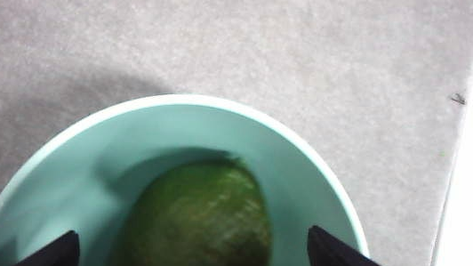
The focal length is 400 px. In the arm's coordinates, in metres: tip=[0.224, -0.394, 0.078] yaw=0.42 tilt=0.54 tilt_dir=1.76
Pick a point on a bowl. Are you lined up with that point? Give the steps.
Bowl: pixel (81, 168)
Going straight down, the gripper lands at: (197, 239)
Error right in the image ≈ -0.038 m
Error up in the image ≈ 0.025 m
Image right, in the arm's axes = (cos(yaw), sin(yaw)) = (cos(0.42), sin(0.42)) = (0.913, 0.408)
Image up, in the arm's axes = (-sin(yaw), cos(yaw)) = (-0.408, 0.913)
Move = error right × image right + error up × image up = -0.038 × (0.913, 0.408) + 0.025 × (-0.408, 0.913) = (-0.045, 0.007) m
Goal = tip + move = (0.224, -0.394) + (-0.045, 0.007) = (0.179, -0.387) m
Length of the move = √((-0.045)² + 0.007²) = 0.046 m
Lined up (within 0.02 m)? 0.046 ≥ 0.02, so no
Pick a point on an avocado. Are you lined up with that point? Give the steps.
Avocado: pixel (188, 259)
Going straight down, the gripper lands at: (197, 239)
Error right in the image ≈ -0.002 m
Error up in the image ≈ -0.005 m
Image right, in the arm's axes = (cos(yaw), sin(yaw)) = (cos(0.42), sin(0.42)) = (0.913, 0.408)
Image up, in the arm's axes = (-sin(yaw), cos(yaw)) = (-0.408, 0.913)
Move = error right × image right + error up × image up = -0.002 × (0.913, 0.408) + (-0.005) × (-0.408, 0.913) = (0.000, -0.005) m
Goal = tip + move = (0.224, -0.394) + (0.000, -0.005) = (0.224, -0.399) m
Length of the move = √(0.000² + (-0.005)²) = 0.005 m
Lined up (within 0.02 m)? 0.005 < 0.02, so yes
